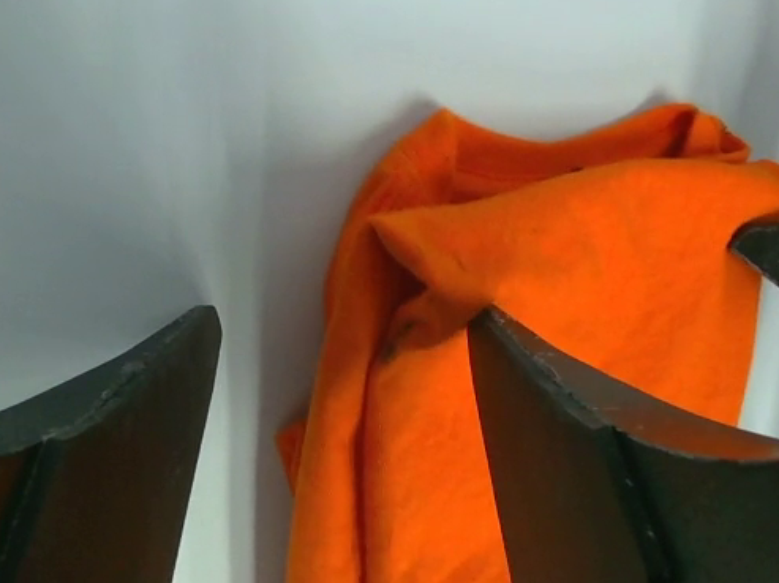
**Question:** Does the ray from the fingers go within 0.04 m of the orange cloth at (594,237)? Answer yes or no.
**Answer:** no

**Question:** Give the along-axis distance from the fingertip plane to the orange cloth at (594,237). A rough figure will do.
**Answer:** 5 cm

